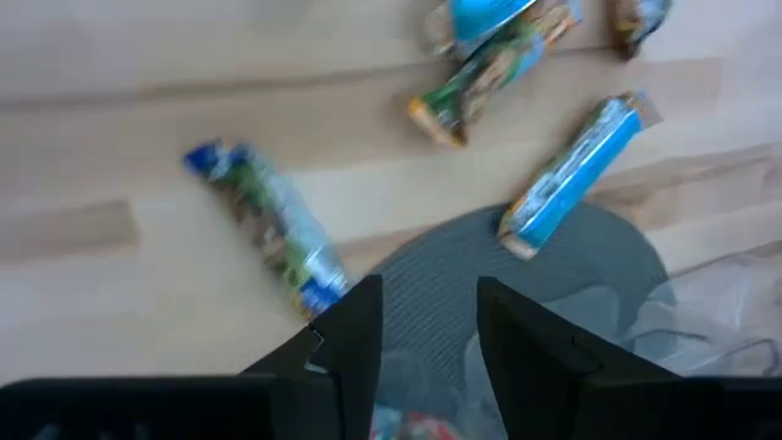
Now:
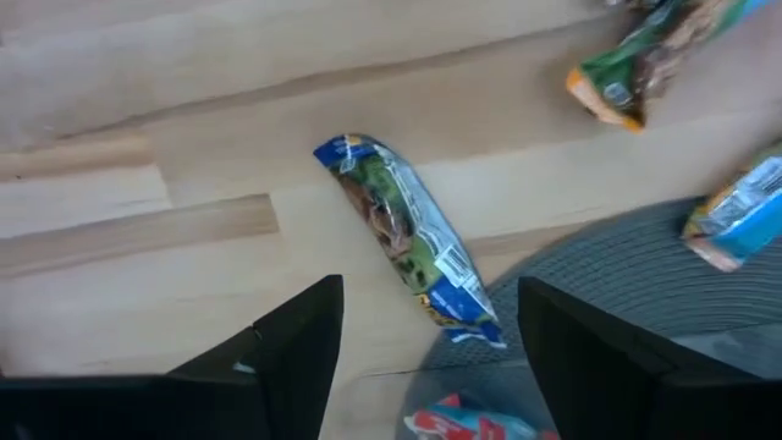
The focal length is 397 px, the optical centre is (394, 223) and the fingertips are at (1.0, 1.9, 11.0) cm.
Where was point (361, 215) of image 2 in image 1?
[231, 221]
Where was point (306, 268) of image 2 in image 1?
[168, 277]
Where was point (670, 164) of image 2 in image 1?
[485, 178]
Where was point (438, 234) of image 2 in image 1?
[308, 237]
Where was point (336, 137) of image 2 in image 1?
[207, 144]
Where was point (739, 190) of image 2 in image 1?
[530, 197]
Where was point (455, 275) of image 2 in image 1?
[325, 274]
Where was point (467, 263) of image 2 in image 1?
[336, 262]
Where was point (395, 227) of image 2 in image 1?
[267, 231]
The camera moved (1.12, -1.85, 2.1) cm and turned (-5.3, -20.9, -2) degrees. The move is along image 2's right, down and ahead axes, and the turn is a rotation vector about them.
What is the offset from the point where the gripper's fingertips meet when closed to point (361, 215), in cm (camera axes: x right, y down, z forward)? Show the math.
Same point in image 1: (231, 221)
Lens distortion: small
Without the rotation = (231, 221) rotated by (5.3, 20.9, 2) degrees = (385, 182)
Parallax in y = 182 - 215 = -33 px
Pixels from centre = 182 - 223 = -41 px
Depth = (focal length · move down - pixels from centre · move ahead) / parallax = (397 · (-1.85) - (-41) · 2.1) / (-33) = (-734.45 - (-86.1)) / (-33) = -648.35 / (-33) = 19.6 cm
Right of the camera = (x - centre x) · depth / focal length = (361 - 394) · 19.6 / 397 = -1.6 cm
Down from the camera = (y - centre y) · depth / focal length = (215 - 223) · 19.6 / 397 = -0.4 cm
From the fingertips = (right, down, depth) - fingertips = (-1.6, -0.4, 19.6) - (1.0, 1.9, 11.0) = (-2.6, -2.3, 8.6) cm
Between the fingers? no
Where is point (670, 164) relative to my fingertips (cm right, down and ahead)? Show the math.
Same point in image 1: (485, 178)
Lens distortion: small
Without the rotation = (485, 178) rotated by (5.3, 20.9, 2) degrees = (666, 135)
Parallax in y = 135 - 164 = -29 px
Pixels from centre = 135 - 223 = -88 px
Depth = (focal length · move down - pixels from centre · move ahead) / parallax = (397 · (-1.85) - (-88) · 2.1) / (-29) = (-734.45 - (-184.8)) / (-29) = -549.65 / (-29) = 19.0 cm
Right of the camera ≈ 13.4 cm
Down from the camera ≈ -2.9 cm
From the fingertips = (right, down, depth) - fingertips = (13.4, -2.9, 19.0) - (1.0, 1.9, 11.0) = (12.4, -4.8, 8.0) cm
Between the fingers? no
